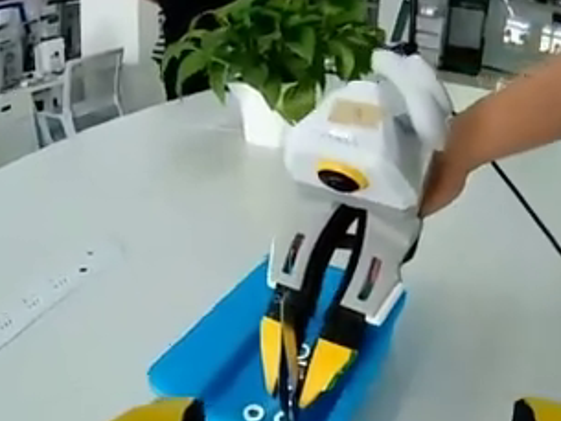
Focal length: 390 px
Estimate the camera's range to the point at (81, 22). Use metres. Answer: 3.078 m
The point at (217, 249): less than 0.22 m from camera? Answer: nope
Compute the depth of the point at (457, 10) in camera coordinates. Use metres. Answer: 4.986 m
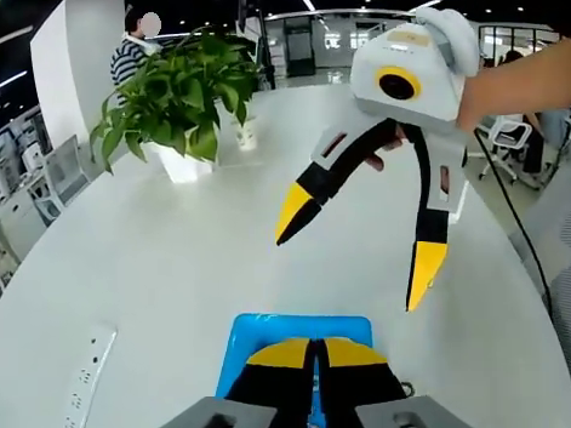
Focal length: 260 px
Estimate the camera's range to the point at (270, 319). Use metres. Answer: 0.215 m
The point at (507, 125): less than 1 m from camera? Answer: nope
Compute the depth of the point at (502, 160) in camera coordinates. Use metres. Answer: 1.604 m
